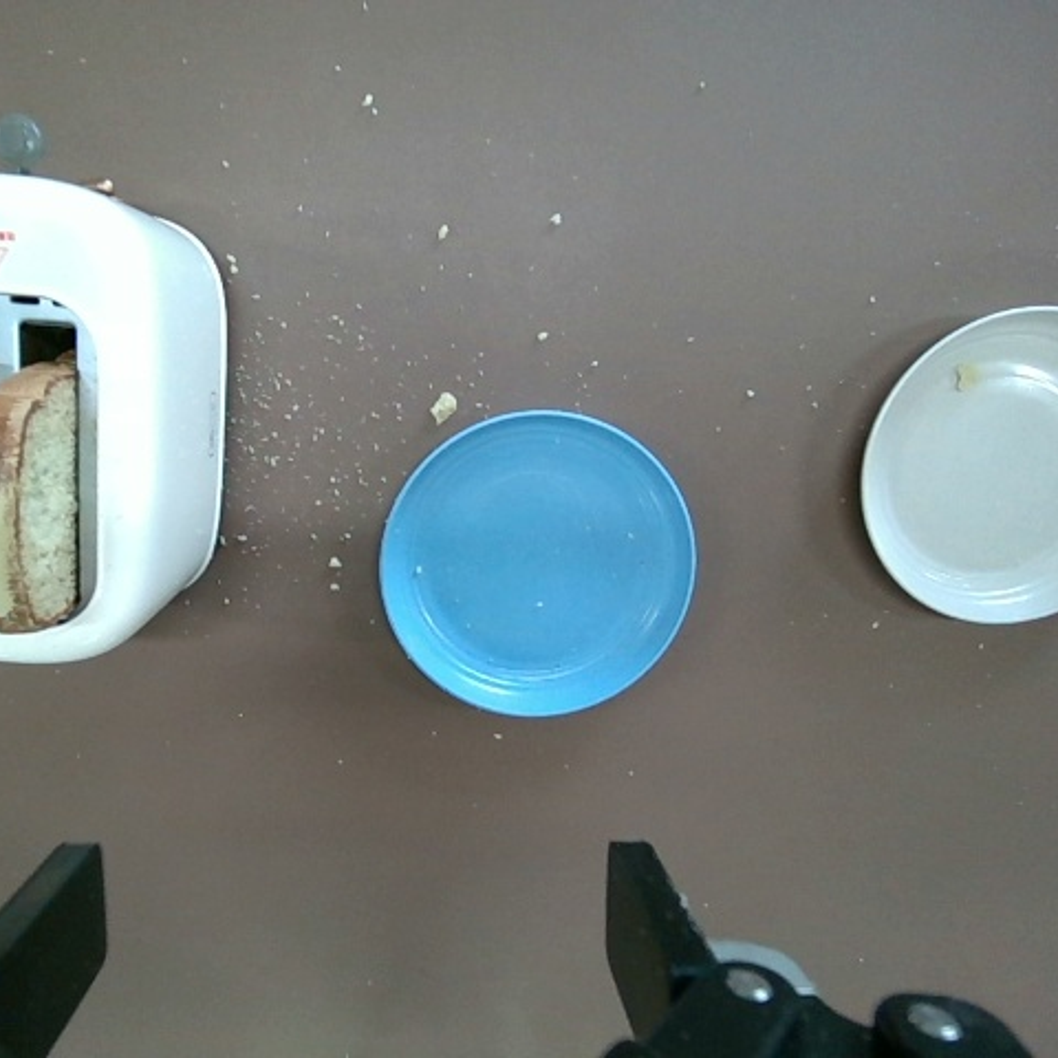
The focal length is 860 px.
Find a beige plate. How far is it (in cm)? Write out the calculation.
Position in the image: (1001, 461)
Edges: (985, 318), (985, 622)
Size in pixels = 622 − 318 = 304 px
True size ≈ 19.4 cm
Depth = focal length × true size / size in pixels = 860 × 19.4 / 304 = 54.9 cm
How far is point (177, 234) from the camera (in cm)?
46.2
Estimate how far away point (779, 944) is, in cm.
62.3
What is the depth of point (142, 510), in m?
0.394
